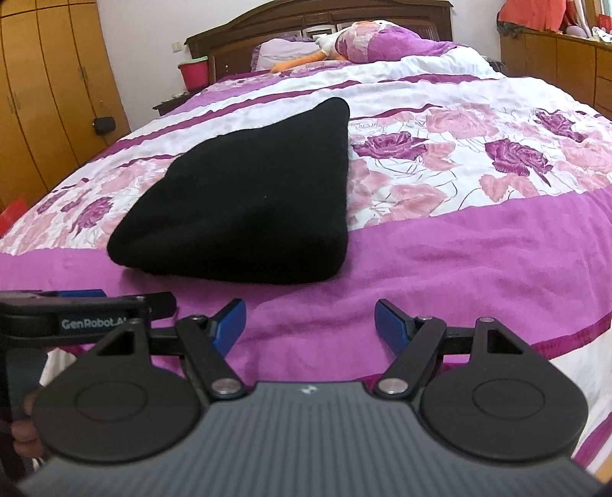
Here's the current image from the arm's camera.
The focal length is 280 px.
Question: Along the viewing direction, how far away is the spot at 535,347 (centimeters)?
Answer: 12.0

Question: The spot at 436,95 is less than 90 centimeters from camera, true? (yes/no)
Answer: Yes

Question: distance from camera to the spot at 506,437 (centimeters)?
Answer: 3.4

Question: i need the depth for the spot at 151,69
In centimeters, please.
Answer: 196.8

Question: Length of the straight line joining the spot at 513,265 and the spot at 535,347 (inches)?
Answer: 2.3

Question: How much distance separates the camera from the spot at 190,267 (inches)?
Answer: 7.6

